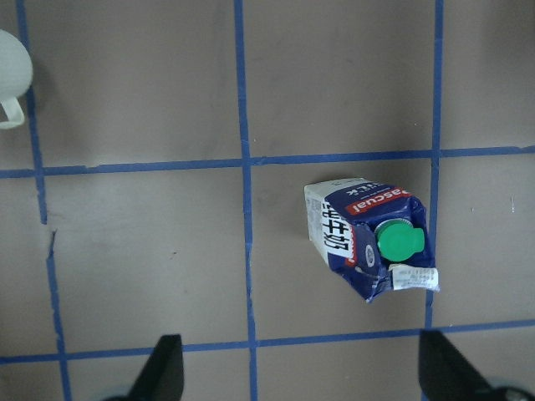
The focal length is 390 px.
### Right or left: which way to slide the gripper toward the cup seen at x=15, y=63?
left

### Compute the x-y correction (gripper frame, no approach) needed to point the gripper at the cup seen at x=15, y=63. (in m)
left by 0.272 meters / up by 0.171 meters

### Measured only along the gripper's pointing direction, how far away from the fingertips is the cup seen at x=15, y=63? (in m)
0.254 meters

